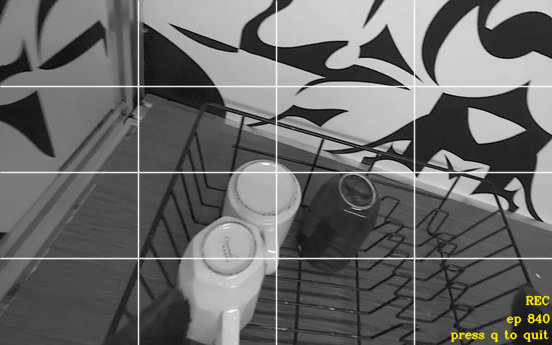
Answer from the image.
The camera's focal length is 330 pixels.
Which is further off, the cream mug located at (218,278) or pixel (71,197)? Pixel (71,197) is further.
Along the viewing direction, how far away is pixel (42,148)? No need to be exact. 48 centimeters or so.
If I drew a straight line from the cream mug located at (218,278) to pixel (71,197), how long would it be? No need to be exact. Somewhere around 30 centimeters.
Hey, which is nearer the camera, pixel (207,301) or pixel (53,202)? Pixel (207,301) is nearer the lens.
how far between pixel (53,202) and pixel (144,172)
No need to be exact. 11 centimeters or so.
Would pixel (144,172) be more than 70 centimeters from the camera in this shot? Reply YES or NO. NO.
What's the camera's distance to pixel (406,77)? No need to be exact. It's about 49 centimeters away.
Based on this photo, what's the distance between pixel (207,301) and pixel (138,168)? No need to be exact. Best guess: 26 centimeters.
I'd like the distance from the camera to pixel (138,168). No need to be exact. Roughly 51 centimeters from the viewpoint.
